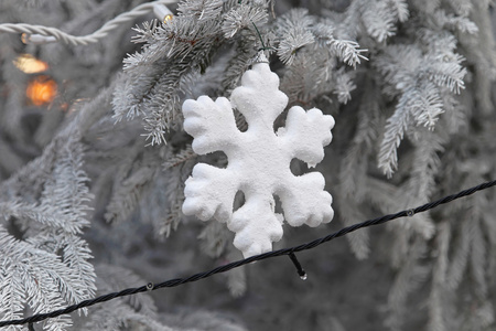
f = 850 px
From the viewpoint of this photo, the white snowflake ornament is sixty-four centimetres away.
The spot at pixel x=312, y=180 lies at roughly sixty-seven centimetres from the camera.
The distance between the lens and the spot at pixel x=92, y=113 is eighty-three centimetres.
